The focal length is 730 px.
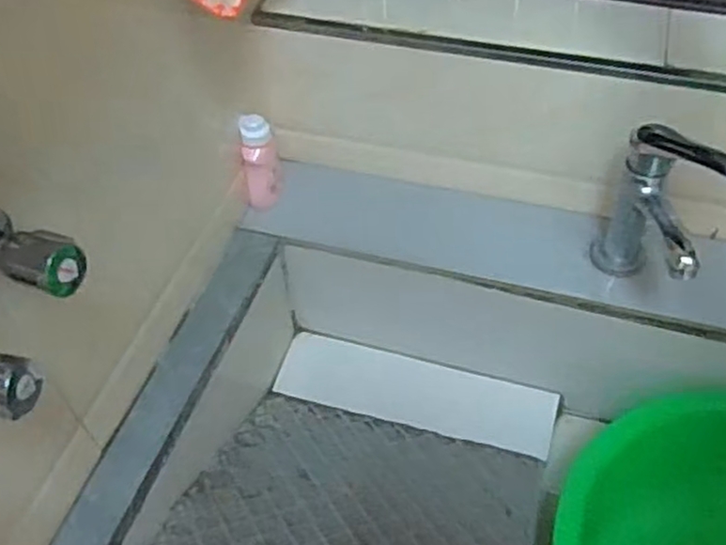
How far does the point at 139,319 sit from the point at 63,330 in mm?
116

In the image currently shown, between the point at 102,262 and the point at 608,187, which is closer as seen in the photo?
the point at 102,262

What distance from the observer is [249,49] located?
74.4 centimetres

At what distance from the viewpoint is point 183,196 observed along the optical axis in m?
0.696

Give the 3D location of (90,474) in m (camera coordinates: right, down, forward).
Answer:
(-0.232, 0.173, 0.623)

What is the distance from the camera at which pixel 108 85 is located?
555mm

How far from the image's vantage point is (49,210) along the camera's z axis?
504 millimetres

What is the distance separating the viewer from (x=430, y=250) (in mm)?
907

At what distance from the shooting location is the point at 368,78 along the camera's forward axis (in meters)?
0.757

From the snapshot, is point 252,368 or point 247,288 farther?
point 252,368

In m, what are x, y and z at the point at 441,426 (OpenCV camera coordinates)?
(0.094, 0.184, 0.864)

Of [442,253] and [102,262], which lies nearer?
[102,262]

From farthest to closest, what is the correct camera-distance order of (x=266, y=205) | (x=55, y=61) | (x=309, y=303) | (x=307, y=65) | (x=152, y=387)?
(x=309, y=303), (x=266, y=205), (x=307, y=65), (x=152, y=387), (x=55, y=61)

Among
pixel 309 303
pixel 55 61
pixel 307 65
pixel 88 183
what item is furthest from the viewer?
pixel 309 303

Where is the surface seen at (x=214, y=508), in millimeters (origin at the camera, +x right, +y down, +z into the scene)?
(-143, 227, 698)

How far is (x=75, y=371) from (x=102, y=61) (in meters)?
0.236

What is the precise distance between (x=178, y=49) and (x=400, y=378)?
19.29 inches

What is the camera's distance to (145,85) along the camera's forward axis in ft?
1.979

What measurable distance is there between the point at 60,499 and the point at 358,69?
19.15 inches

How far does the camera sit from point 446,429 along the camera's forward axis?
2.809 ft

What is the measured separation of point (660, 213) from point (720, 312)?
34.0 centimetres

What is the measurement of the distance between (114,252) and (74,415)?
0.135 meters

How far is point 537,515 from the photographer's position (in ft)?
2.381
